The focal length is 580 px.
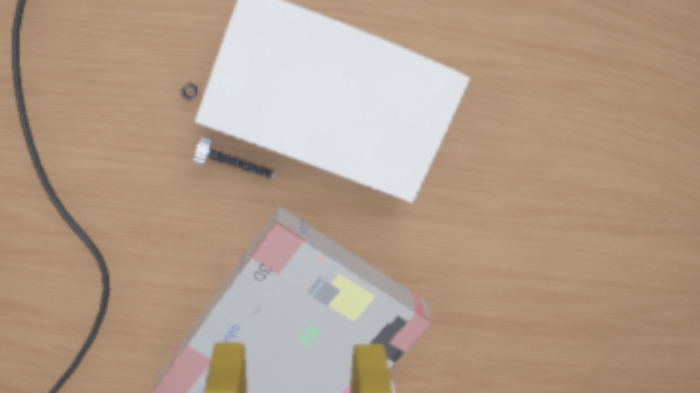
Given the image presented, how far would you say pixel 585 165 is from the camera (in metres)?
0.384

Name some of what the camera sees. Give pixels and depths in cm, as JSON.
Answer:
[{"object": "bolt", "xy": [227, 159], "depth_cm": 35.6}, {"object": "box", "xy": [329, 94], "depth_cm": 33.0}]

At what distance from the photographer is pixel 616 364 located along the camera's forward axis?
0.448 meters

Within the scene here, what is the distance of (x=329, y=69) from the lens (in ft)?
1.067

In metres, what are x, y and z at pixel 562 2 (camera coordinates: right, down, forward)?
(0.138, -0.125, 0.344)

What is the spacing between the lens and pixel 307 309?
374 millimetres

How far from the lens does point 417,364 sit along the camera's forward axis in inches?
17.05

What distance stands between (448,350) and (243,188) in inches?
7.85

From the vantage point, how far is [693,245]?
412mm

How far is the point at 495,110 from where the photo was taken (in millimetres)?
367

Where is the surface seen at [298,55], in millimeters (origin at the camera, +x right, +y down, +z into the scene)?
(-29, -80, 321)

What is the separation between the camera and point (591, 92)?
0.366m
